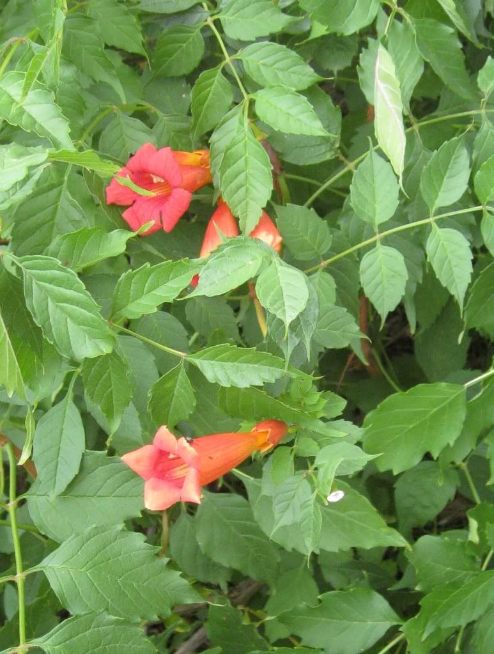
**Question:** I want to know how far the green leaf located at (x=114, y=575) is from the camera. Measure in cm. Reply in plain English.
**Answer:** From the lens, the green leaf located at (x=114, y=575) is about 45.5 cm away.

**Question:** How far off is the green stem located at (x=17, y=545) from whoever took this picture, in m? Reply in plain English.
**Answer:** Looking through the camera, the green stem located at (x=17, y=545) is about 0.484 m away.

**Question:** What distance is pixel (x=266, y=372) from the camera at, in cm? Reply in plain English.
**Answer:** In this image, the depth of pixel (x=266, y=372) is roughly 42.9 cm.

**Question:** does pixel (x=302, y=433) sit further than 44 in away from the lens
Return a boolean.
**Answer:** False

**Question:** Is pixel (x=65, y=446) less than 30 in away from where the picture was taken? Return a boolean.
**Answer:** True

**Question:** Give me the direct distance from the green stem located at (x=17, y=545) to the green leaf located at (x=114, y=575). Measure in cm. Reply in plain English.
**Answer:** The segment joining the green stem located at (x=17, y=545) and the green leaf located at (x=114, y=575) has a length of 5.8 cm.

